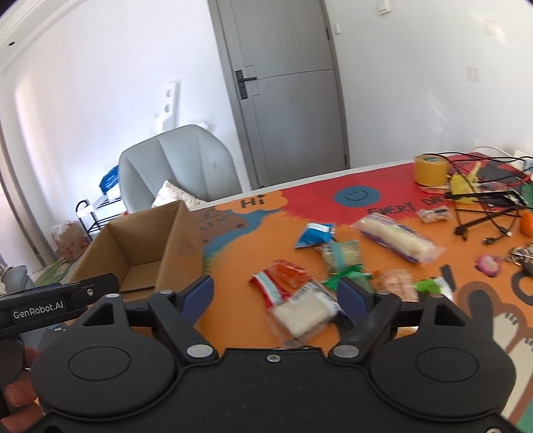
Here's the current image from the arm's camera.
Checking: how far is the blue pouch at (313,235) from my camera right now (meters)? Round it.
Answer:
0.35 meters
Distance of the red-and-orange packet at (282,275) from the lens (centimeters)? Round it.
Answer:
31 centimeters
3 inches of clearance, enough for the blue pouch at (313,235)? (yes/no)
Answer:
yes
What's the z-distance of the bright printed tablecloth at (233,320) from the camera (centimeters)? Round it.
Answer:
28 centimeters
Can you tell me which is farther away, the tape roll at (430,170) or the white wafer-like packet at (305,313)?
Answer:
the tape roll
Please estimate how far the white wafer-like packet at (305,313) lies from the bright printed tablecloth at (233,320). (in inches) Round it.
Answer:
4 inches
